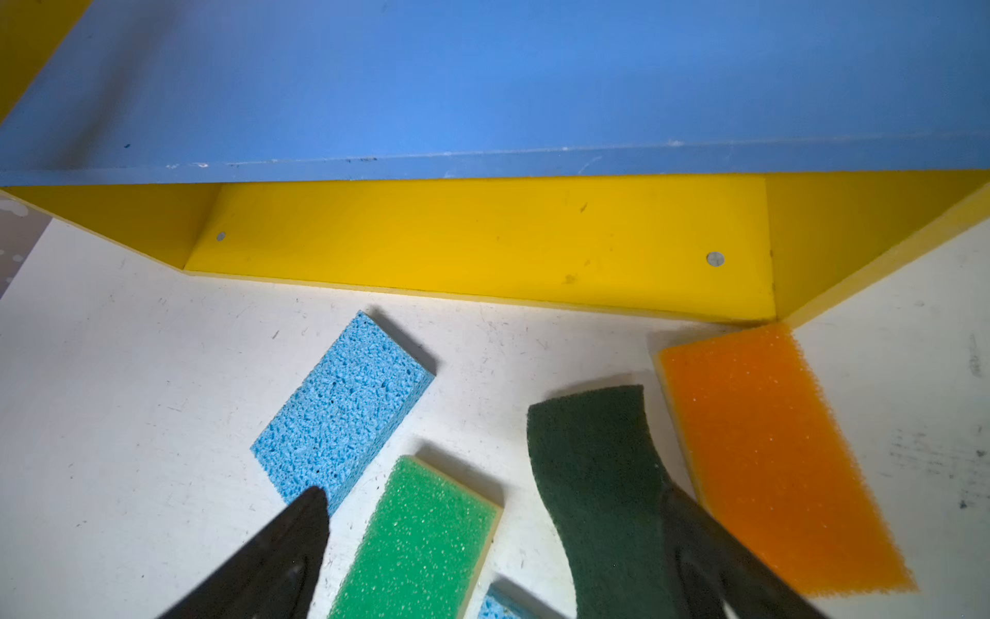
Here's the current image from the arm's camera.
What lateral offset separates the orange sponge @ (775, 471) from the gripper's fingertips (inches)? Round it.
Looks like 5 inches to the right.
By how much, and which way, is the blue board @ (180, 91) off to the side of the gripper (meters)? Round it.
Maybe 0.17 meters to the left.
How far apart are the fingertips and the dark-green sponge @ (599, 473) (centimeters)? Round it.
I estimate 11 centimeters.
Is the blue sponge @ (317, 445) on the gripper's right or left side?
I'd say left.
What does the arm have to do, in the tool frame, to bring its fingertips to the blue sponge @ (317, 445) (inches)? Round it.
The TCP reaches the blue sponge @ (317, 445) after a tool-frame translation of 5 inches to the left, 4 inches down and 4 inches forward.
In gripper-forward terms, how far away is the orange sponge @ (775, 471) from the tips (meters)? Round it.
Around 0.05 meters to go.
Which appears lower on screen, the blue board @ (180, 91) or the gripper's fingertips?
The gripper's fingertips are lower in the photo.
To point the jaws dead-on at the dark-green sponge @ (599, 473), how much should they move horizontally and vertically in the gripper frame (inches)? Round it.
Move 2 inches to the right and 3 inches down.
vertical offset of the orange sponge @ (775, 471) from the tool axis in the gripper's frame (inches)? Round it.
The up/down move of the end effector in its own frame that lines it up with the orange sponge @ (775, 471) is 2 inches down.
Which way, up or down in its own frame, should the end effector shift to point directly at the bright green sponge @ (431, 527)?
It's down.
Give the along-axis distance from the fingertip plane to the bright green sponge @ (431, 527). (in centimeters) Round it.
6 centimeters from the fingertips.
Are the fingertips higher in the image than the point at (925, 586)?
Yes.
